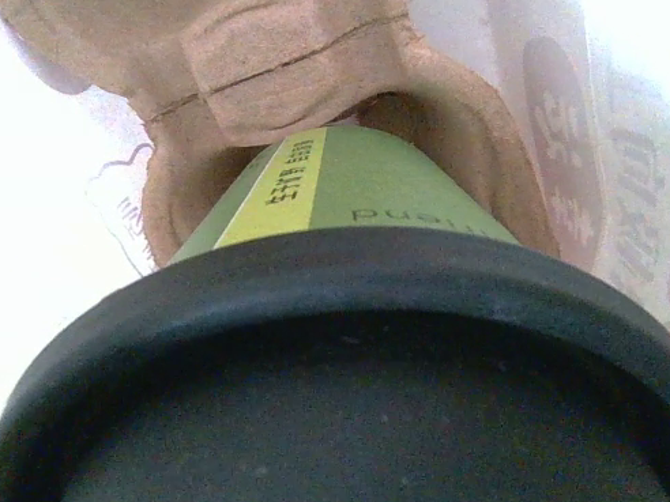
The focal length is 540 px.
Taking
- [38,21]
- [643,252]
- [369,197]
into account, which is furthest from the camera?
[643,252]

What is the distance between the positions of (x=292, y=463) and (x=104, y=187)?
0.18m

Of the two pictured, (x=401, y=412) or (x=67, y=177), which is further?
(x=67, y=177)

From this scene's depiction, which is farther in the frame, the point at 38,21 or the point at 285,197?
the point at 38,21

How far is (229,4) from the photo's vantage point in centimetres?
13.7

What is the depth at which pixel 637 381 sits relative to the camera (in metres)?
0.06

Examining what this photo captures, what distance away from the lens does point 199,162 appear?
0.16 metres

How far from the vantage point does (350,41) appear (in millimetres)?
141

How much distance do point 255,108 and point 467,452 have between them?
0.400ft

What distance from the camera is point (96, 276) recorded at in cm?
21.6

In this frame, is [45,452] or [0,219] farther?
[0,219]

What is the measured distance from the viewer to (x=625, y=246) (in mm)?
195

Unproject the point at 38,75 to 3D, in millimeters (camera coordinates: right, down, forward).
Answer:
(-102, -60, 187)

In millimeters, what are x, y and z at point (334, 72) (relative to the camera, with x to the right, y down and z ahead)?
(0, -47, 144)

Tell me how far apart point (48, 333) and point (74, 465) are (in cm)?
18.9

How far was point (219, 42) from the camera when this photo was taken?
0.458 ft

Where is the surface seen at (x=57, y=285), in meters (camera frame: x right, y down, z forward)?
(-0.113, 0.014, 0.219)

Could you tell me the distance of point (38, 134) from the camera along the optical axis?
7.72 inches

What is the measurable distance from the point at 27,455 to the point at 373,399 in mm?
41

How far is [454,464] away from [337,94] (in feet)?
0.39

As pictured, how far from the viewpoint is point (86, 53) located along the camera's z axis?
0.14 meters

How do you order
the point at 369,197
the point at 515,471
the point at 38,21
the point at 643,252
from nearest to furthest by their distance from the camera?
the point at 515,471, the point at 369,197, the point at 38,21, the point at 643,252
